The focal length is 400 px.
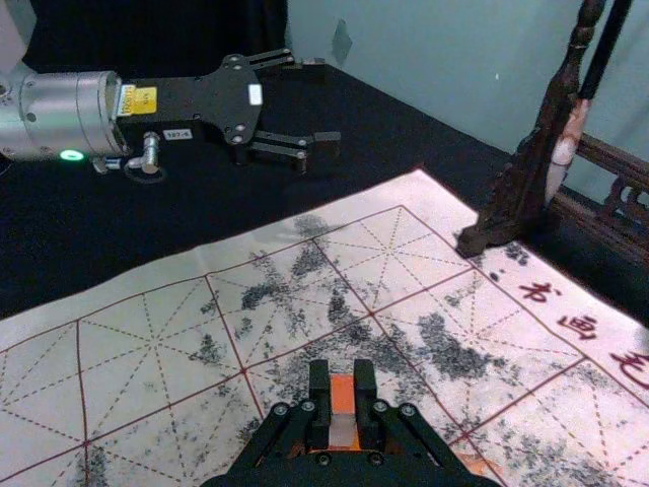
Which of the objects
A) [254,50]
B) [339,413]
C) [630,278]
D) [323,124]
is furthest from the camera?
[254,50]

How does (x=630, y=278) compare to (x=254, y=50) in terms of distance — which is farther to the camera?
(x=254, y=50)

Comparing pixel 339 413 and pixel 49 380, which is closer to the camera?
pixel 339 413

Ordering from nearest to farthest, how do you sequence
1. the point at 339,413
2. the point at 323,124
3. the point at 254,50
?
the point at 339,413
the point at 323,124
the point at 254,50

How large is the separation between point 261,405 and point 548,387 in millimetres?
174

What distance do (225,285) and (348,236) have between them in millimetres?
114

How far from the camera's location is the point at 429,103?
1.753 ft

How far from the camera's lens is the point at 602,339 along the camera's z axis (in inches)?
10.22

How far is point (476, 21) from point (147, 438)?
487mm

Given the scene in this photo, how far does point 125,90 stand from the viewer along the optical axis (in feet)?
0.882

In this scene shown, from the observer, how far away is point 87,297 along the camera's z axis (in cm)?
31.7

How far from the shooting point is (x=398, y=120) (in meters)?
0.531

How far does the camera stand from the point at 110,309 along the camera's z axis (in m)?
0.306

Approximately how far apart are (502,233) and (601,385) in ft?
0.421

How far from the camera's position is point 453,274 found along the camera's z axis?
315 mm

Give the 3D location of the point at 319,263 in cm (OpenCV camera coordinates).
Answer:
(-0.2, 1.6, 33.4)

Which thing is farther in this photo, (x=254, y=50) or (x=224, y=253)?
(x=254, y=50)

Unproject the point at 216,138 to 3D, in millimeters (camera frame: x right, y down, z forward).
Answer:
(-71, -71, 269)

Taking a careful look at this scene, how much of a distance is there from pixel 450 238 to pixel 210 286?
207mm

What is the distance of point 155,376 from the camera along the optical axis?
262mm

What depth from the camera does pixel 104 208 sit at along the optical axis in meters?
0.410

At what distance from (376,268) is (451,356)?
94 mm

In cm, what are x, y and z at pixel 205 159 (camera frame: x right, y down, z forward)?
(-14.0, -10.0, 47.7)
